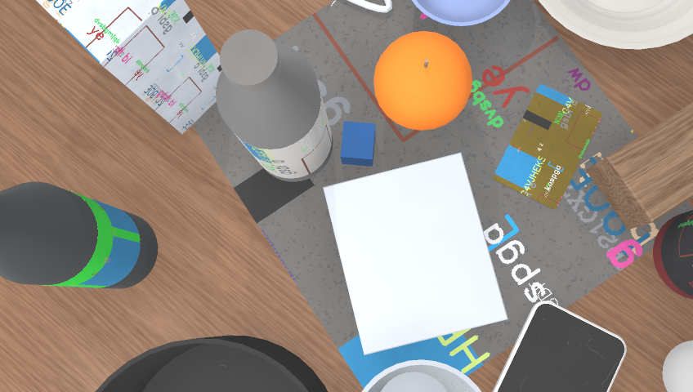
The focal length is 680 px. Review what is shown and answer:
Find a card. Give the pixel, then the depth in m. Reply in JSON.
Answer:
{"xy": [547, 146], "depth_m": 0.528}

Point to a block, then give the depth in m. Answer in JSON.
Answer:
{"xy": [358, 143], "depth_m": 0.508}

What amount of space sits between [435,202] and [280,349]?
0.15m

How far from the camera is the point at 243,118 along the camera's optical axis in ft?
1.27

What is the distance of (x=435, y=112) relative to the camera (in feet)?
1.58

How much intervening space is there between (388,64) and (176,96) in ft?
0.50

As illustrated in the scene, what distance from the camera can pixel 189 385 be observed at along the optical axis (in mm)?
509

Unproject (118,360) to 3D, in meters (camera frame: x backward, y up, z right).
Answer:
(-0.518, -0.126, -0.174)

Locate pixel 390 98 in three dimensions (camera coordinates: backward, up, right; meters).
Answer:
(-0.486, 0.070, 0.031)

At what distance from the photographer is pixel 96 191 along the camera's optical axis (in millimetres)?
540

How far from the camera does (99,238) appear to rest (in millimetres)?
418

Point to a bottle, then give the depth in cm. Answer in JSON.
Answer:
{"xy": [274, 105], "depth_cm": 37.7}

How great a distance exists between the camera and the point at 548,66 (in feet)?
1.77

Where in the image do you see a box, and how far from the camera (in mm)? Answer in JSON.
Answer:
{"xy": [413, 254], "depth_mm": 467}

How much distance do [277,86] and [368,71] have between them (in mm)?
188

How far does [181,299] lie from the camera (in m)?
0.52

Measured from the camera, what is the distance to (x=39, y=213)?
36.8 centimetres

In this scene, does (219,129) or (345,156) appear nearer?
(345,156)

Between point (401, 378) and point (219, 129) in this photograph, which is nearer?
point (401, 378)

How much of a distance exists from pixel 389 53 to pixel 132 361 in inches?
10.65
